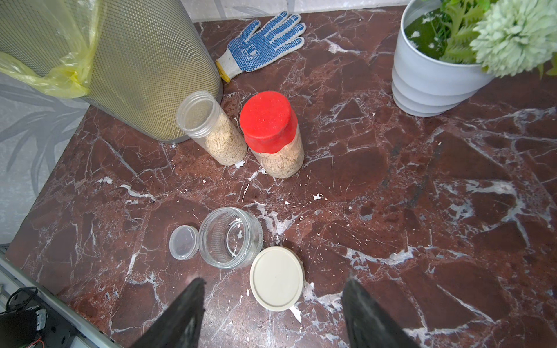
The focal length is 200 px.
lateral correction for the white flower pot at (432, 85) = right
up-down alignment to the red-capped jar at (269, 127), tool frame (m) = up 0.03
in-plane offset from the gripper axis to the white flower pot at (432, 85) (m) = right 0.19, up 0.07
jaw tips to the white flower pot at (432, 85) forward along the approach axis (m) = 0.20
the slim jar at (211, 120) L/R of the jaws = left
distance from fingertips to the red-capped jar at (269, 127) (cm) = 17
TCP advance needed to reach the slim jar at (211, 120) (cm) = 22
